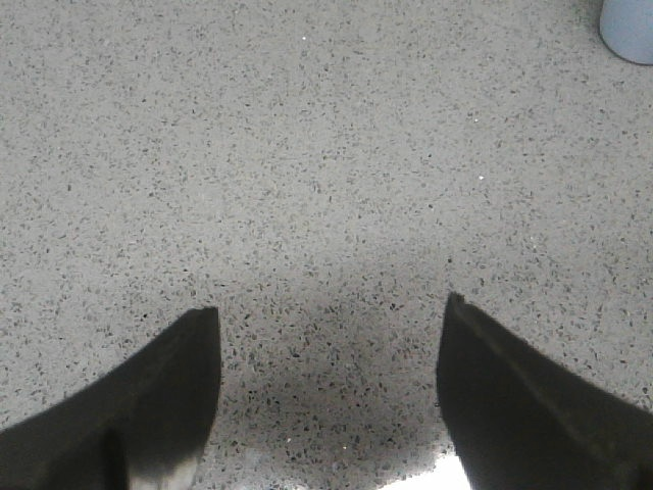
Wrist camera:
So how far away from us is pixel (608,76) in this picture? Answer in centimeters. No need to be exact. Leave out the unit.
32
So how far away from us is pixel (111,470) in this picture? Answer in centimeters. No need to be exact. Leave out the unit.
7
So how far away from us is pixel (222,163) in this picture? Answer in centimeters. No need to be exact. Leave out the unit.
30
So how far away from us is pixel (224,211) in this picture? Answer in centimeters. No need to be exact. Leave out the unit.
29
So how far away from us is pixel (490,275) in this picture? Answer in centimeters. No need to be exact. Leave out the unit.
27
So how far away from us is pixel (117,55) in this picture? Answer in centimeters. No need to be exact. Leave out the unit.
33
